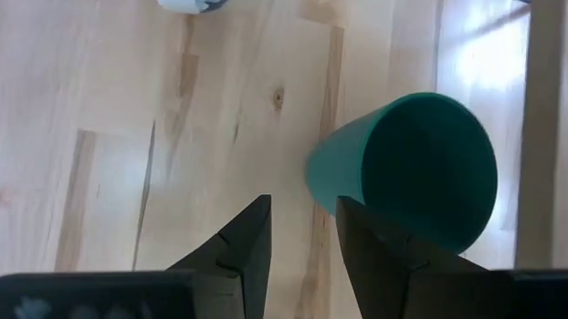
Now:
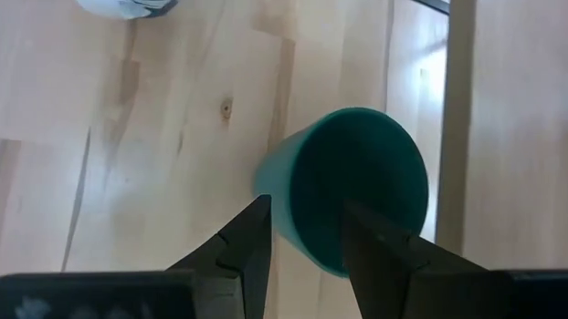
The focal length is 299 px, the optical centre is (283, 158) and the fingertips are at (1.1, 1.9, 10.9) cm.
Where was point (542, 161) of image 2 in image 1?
out of view
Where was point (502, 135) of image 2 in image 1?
out of view
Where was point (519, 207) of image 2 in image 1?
out of view
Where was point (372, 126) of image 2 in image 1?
[440, 111]
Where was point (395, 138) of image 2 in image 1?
[464, 123]
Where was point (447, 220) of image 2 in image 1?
[531, 217]
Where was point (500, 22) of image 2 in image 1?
out of view
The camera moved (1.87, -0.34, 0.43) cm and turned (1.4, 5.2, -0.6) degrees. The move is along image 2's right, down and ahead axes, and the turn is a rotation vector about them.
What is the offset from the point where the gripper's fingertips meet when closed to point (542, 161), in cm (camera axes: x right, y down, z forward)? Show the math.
Match in image 1: out of view, so can't triangulate
Depth by eye ≈ 11.6 cm
Right of the camera ≈ 10.2 cm
Down from the camera ≈ 0.1 cm
Offset = (right, down, depth) − fingertips = (10.2, 0.1, 11.6) − (1.1, 1.9, 10.9) = (9.1, -1.8, 0.7) cm
Between the fingers? no
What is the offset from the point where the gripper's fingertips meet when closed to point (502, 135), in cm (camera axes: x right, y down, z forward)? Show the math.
Match in image 1: out of view, so can't triangulate
Depth by eye ≈ 10.9 cm
Right of the camera = (x − centre x) × depth ÷ focal length = (502 − 283) × 10.9 ÷ 299 = 8.0 cm
Down from the camera = (y − centre y) × depth ÷ focal length = (135 − 158) × 10.9 ÷ 299 = -0.8 cm
Offset = (right, down, depth) − fingertips = (8.0, -0.8, 10.9) − (1.1, 1.9, 10.9) = (6.9, -2.7, 0.0) cm
Between the fingers? no
